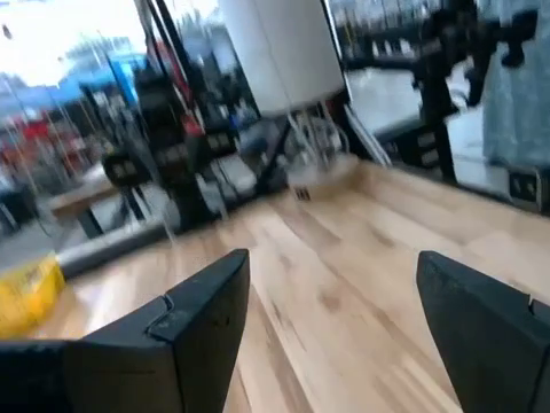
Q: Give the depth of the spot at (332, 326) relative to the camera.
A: 350 mm.
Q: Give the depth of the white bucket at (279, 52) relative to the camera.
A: 607 mm.
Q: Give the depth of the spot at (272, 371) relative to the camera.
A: 324 mm.
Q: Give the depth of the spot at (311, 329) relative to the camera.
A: 356 mm.
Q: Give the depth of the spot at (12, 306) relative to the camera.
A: 572 mm.
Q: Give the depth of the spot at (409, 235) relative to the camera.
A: 453 mm.
